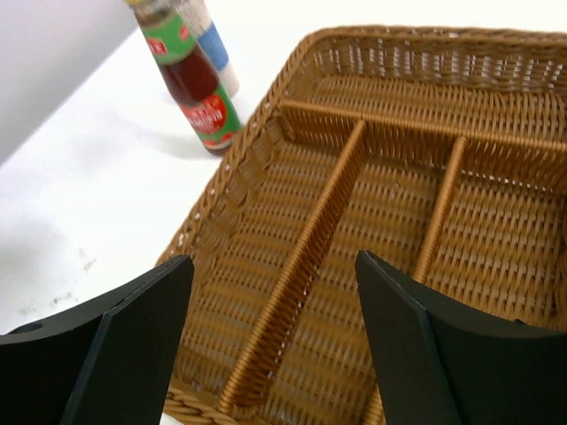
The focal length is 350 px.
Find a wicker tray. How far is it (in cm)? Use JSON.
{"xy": [408, 145], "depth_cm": 30.9}
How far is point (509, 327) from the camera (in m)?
0.068
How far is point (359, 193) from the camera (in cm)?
33.0
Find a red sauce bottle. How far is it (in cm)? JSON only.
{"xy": [190, 75], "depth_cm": 32.3}
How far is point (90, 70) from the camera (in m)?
0.655
